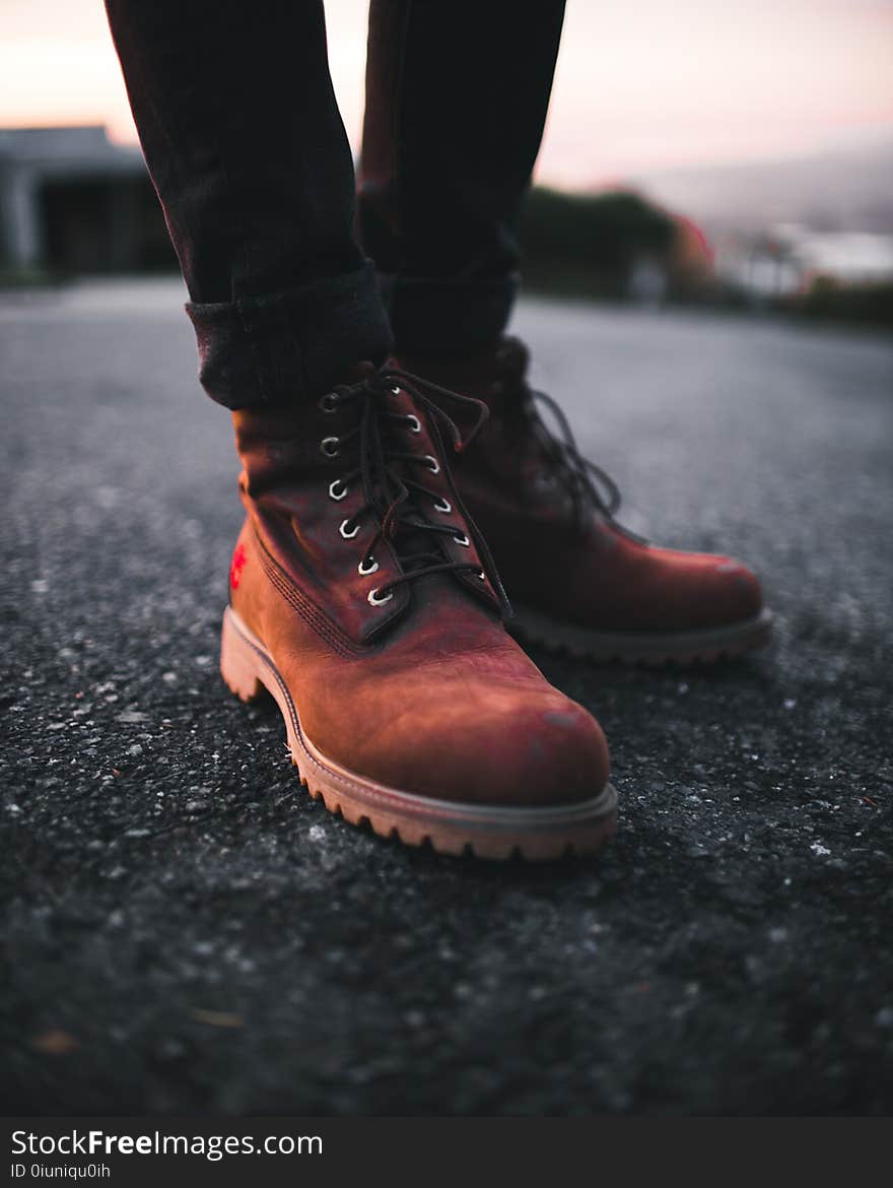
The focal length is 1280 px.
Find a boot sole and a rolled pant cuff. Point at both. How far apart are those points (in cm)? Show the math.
Boot sole: pixel (412, 807), depth ≈ 69.8 cm
Rolled pant cuff: pixel (288, 340), depth ≈ 77.0 cm
Gap across the image ≈ 27.9 cm
Depth gap = 77.0 - 69.8 = 7.2 cm
Total distance = √(gap across the image² + depth gap²) = √(27.9² + 7.2²) = 28.8 cm
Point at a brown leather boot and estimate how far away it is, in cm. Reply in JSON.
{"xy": [399, 636], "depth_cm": 75.9}
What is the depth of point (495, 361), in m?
0.947
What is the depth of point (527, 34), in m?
0.860
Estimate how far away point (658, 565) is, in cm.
96.9
